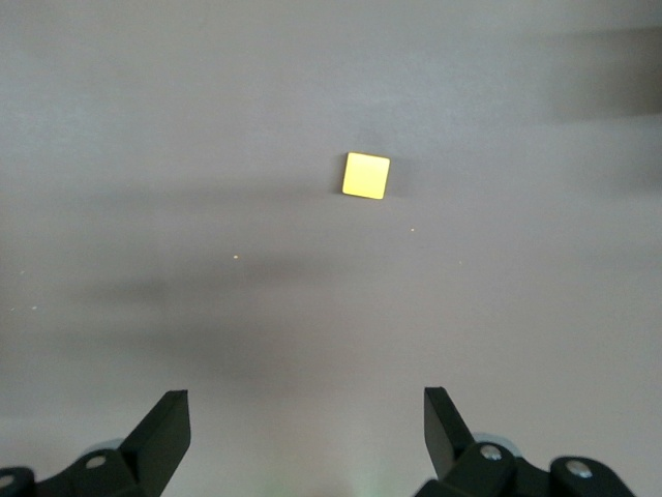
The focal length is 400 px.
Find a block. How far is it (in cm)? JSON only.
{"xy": [367, 174], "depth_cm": 48.5}
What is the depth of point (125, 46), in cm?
48.8
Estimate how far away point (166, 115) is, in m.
0.510
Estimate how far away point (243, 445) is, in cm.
64.4
